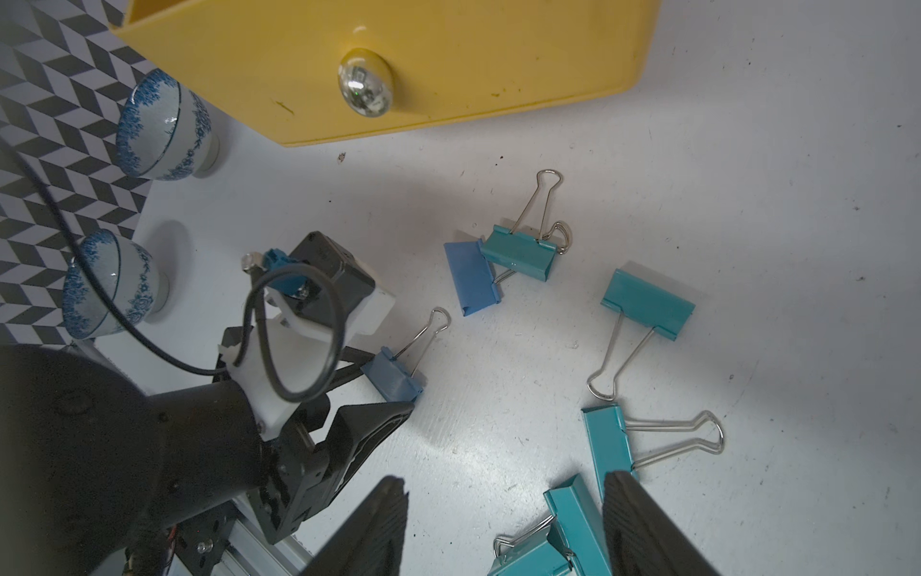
After exchanging the positions of the knob and the blue binder clip at [634, 298], would the camera see the blue binder clip at [634, 298] as the more distant of the two? No.
A point further along the ray from the teal clip at [513, 248] past the knob lies on which side of the knob, left or right? Left.
If you scanned the image starting at its left edge, which would you reach last, the knob or the teal clip at [513, 248]? The teal clip.
If the gripper's shell got scuffed by the blue binder clip at [634, 298], which side, right or left in the camera's view, would the scuff most likely be on? Right.
If the knob and the teal clip at [513, 248] were lined up directly in front of the lens without changing how far each is from it, which would stay fully visible, the knob or the teal clip at [513, 248]? The knob.
